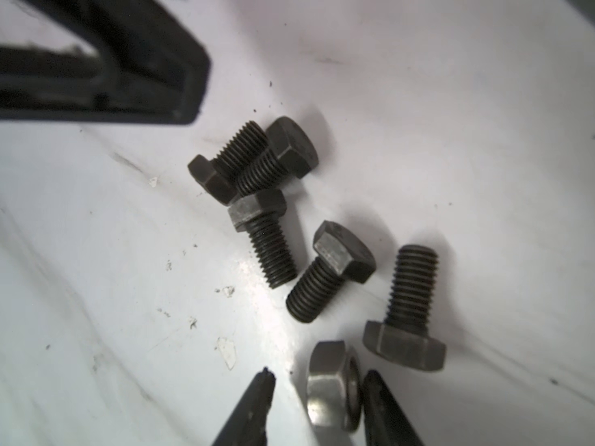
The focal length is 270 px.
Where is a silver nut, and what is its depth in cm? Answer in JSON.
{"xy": [333, 401], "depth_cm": 8.0}
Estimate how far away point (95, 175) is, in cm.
16.8
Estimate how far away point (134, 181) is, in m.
0.154
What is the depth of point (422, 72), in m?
0.105
